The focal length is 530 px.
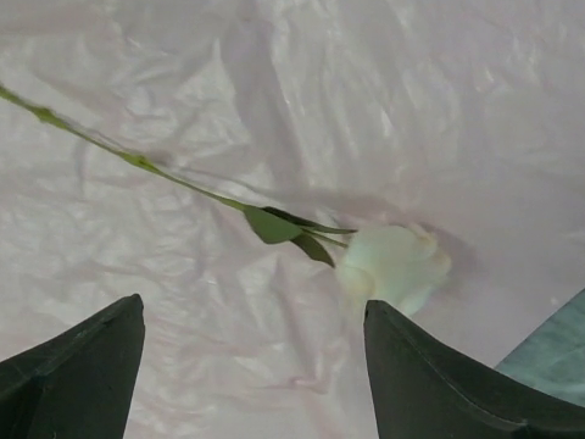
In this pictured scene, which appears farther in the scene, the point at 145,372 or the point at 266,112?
the point at 145,372

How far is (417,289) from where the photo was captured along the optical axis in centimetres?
22.5

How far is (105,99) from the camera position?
0.258 meters

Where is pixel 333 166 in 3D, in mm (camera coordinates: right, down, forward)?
(18, -24, 241)

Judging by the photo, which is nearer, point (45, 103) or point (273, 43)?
point (273, 43)

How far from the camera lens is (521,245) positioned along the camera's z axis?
0.230 meters

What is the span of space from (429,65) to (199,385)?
19.5 cm

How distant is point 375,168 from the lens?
9.34 inches

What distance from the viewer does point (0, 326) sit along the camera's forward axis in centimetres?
30.5

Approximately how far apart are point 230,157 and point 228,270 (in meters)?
0.055

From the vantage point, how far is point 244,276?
261mm

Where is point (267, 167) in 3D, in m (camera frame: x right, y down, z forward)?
(-0.012, -0.024, 0.247)

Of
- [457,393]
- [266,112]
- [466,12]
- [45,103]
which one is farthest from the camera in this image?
[45,103]

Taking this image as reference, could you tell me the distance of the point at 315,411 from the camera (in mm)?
266

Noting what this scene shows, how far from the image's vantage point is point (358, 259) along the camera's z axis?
0.218 meters

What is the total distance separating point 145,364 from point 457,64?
0.215 m

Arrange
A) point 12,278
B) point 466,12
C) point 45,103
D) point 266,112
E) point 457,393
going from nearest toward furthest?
point 457,393, point 466,12, point 266,112, point 45,103, point 12,278

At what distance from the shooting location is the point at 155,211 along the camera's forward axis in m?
0.263

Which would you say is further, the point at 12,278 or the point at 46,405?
the point at 12,278

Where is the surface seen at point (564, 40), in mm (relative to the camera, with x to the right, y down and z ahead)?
(105, -69, 211)

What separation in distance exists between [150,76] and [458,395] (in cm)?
21.8

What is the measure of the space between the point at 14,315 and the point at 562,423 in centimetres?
31.0

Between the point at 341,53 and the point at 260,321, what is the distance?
13.2 centimetres
